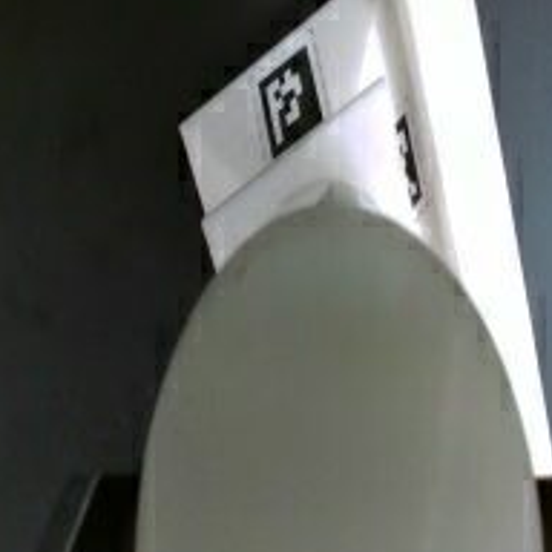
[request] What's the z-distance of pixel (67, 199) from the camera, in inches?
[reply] 7.8in.
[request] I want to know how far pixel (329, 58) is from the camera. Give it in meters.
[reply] 0.169m.
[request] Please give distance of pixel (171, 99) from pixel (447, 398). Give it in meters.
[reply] 0.149m.
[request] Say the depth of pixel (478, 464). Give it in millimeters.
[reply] 66mm.
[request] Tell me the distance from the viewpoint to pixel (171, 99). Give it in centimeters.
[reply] 18.9cm.
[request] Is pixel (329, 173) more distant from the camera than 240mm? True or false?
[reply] False.
